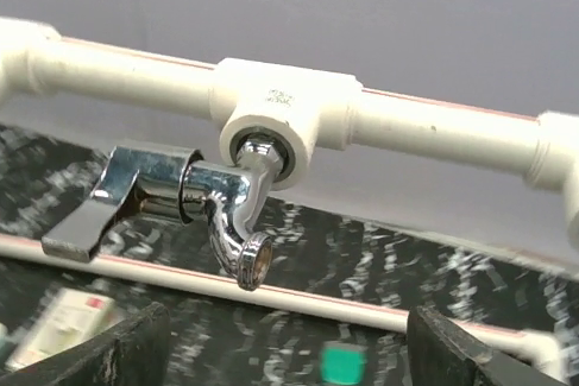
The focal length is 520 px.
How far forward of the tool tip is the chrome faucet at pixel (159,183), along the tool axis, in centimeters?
5.0 cm.
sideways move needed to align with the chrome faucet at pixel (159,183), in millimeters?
Left: 44 mm.
